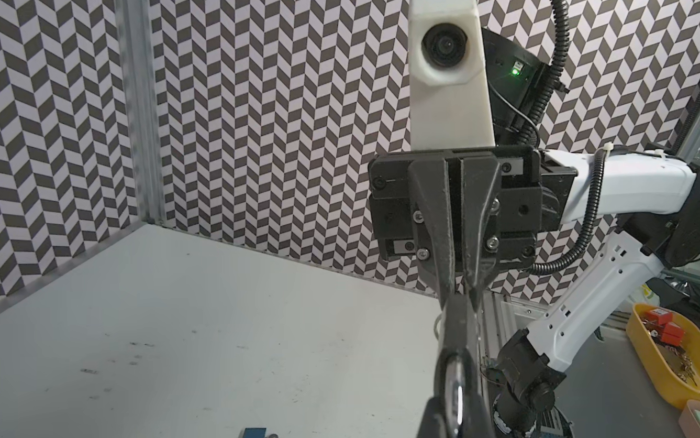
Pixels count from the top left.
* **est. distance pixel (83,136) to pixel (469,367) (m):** 0.79
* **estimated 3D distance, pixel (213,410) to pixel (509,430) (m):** 0.41
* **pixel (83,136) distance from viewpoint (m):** 0.72
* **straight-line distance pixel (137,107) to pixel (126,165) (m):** 0.11
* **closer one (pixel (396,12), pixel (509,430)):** pixel (509,430)
